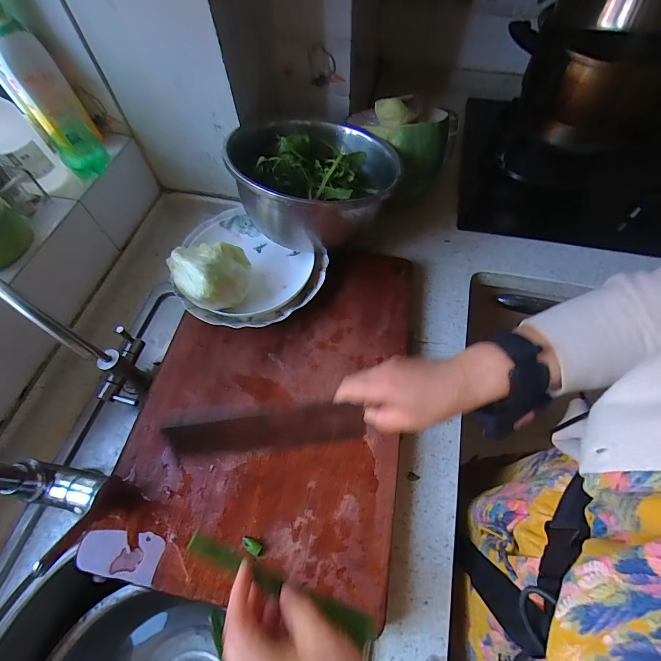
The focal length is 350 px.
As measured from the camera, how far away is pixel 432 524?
429 millimetres

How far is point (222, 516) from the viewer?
406 millimetres

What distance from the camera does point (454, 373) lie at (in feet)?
1.041

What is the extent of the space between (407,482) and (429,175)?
1.671 feet

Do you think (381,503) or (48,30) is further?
(48,30)

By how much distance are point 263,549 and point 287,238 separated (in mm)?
386

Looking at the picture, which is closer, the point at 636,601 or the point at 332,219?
the point at 636,601

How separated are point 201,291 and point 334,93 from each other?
1.453 feet

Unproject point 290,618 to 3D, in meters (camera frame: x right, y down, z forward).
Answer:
(-0.028, 0.204, 0.251)

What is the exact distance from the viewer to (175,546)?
390 mm

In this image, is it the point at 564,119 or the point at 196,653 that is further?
the point at 564,119

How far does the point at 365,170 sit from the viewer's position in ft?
1.961

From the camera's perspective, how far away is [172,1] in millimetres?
399

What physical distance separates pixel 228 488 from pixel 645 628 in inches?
14.70

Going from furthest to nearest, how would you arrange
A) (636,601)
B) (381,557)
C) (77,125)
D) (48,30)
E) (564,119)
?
(564,119) > (77,125) > (48,30) > (381,557) > (636,601)

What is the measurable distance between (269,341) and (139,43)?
417 mm

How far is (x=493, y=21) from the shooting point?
823 mm

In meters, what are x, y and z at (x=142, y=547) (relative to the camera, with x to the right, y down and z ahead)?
(-0.214, 0.247, 0.403)

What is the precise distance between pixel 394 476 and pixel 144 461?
1.006 ft

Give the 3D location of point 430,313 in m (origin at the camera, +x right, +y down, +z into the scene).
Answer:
(0.162, -0.027, 0.571)

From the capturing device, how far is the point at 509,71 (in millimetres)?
866

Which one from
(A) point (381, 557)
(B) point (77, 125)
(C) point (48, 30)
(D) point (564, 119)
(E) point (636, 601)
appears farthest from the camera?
(D) point (564, 119)

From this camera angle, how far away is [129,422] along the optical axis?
50.3 centimetres
